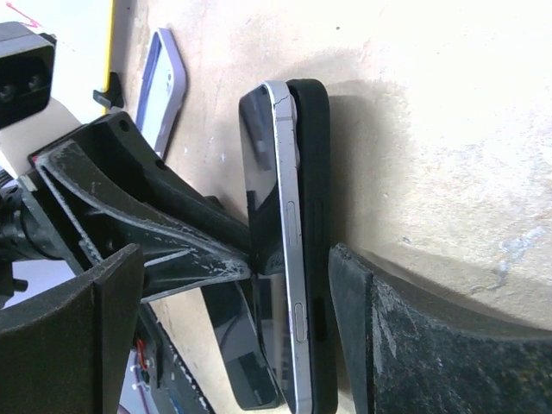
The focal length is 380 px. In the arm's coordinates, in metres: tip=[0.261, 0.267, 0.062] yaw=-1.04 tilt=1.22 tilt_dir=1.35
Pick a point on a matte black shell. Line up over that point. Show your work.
Matte black shell: at (316, 173)
Where the gripper would land: (334, 236)
Gap right in the picture ≈ 0.011 m, ignoring height (the point only appears left of the landing spot because of the viewpoint)
Gap up in the picture ≈ 0.031 m
Picture right, in the arm's axes = (cos(yaw), sin(yaw)) = (cos(-1.04), sin(-1.04)) = (0.506, -0.862)
Picture up, in the arm's axes = (-sin(yaw), cos(yaw)) = (0.862, 0.506)
Move = gap right × picture right + gap up × picture up = 0.011 × (0.506, -0.862) + 0.031 × (0.862, 0.506) = (0.032, 0.006) m
Target = tip + move = (0.261, 0.267) + (0.032, 0.006) = (0.293, 0.273) m
Distance to move = √(0.032² + 0.006²) = 0.033 m
Already lined up (within 0.02 m)? 0.033 ≥ 0.02, so no
